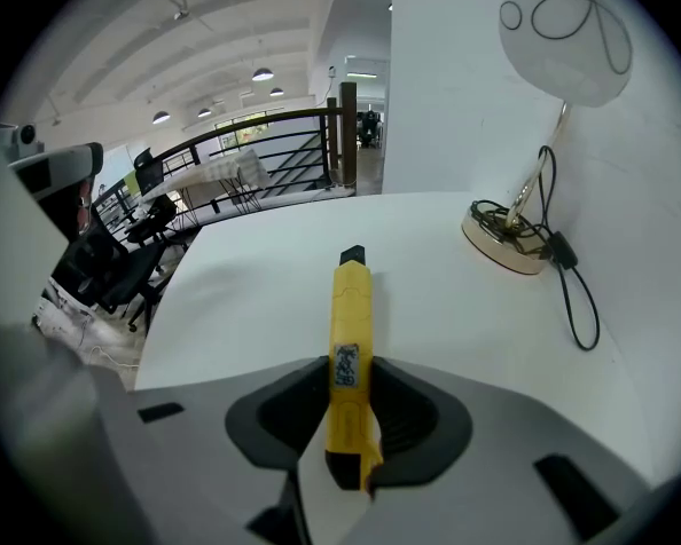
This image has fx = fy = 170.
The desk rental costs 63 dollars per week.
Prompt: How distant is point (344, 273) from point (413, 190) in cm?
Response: 65.8

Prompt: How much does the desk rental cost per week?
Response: The desk rental costs 63 dollars per week.

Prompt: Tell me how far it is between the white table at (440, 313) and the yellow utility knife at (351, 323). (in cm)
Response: 10.4

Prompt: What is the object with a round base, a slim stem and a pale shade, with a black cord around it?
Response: Lamp

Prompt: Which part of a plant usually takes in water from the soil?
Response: The roots

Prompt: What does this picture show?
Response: A gripper holds a yellow utility knife over a white table with a lamp on it, in a bright room with chairs and a railing behind.

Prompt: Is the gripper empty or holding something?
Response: Holding something

